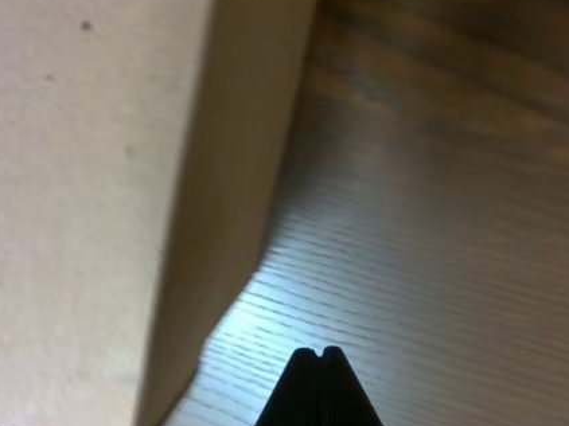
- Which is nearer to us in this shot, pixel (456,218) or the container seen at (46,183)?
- The container seen at (46,183).
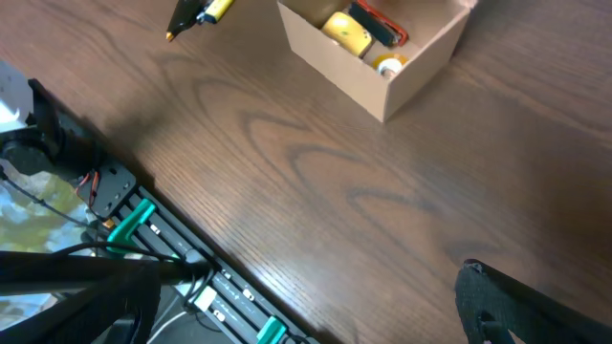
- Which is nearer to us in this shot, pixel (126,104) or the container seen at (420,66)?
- The container seen at (420,66).
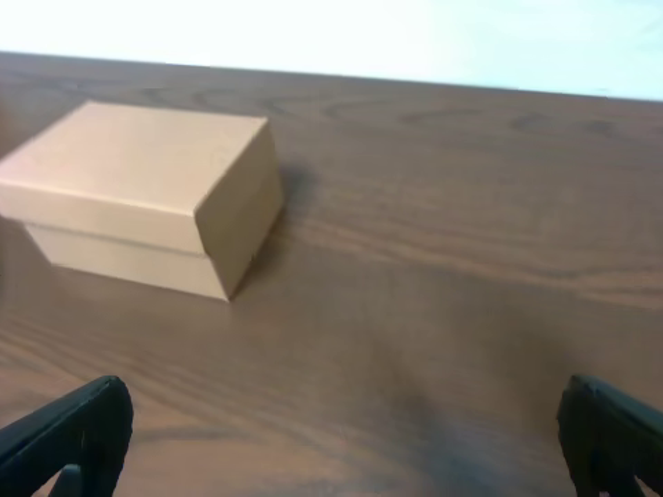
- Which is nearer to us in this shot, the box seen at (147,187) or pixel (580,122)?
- The box seen at (147,187).
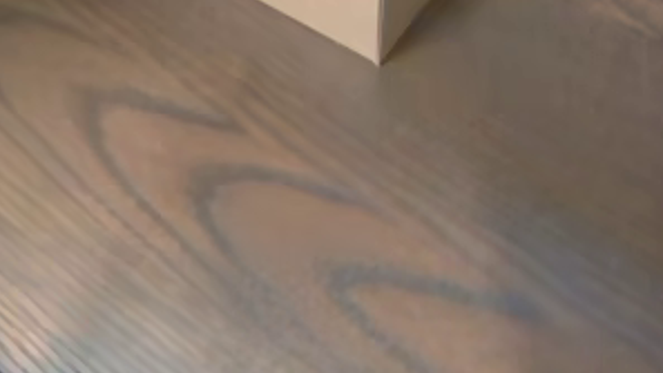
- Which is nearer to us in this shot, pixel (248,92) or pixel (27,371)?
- Pixel (27,371).
